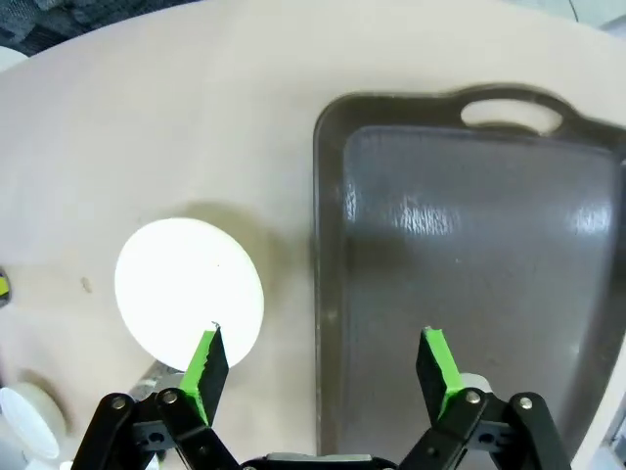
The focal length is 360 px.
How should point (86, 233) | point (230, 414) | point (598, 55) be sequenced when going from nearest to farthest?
point (598, 55) < point (86, 233) < point (230, 414)

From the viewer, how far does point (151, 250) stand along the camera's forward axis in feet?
0.739

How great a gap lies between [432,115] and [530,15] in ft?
0.434

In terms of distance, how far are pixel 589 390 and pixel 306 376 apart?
0.949ft

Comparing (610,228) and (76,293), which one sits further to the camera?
(76,293)

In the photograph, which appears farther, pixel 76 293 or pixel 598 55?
pixel 76 293

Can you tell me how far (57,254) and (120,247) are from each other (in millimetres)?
89

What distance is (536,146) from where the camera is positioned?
0.228 m

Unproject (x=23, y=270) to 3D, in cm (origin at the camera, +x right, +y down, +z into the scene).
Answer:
(-32.9, 3.2, 30.0)

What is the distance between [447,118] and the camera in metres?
0.225

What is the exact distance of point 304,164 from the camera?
0.820 feet

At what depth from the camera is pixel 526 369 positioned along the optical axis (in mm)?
269

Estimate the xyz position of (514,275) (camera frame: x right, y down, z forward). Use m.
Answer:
(0.156, 0.026, 0.251)

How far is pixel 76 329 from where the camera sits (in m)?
0.307

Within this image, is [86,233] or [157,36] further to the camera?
[86,233]

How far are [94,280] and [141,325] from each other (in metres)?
0.099

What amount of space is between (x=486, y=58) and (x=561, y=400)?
0.328 meters

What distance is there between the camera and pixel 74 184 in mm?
270

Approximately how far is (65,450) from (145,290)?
15.91 inches

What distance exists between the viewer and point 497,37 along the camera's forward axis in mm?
213

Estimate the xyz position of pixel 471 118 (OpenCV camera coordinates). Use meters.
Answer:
(0.111, -0.089, 0.229)

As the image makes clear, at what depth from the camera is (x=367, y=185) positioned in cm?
24.7

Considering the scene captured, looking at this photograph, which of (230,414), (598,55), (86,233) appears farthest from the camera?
(230,414)
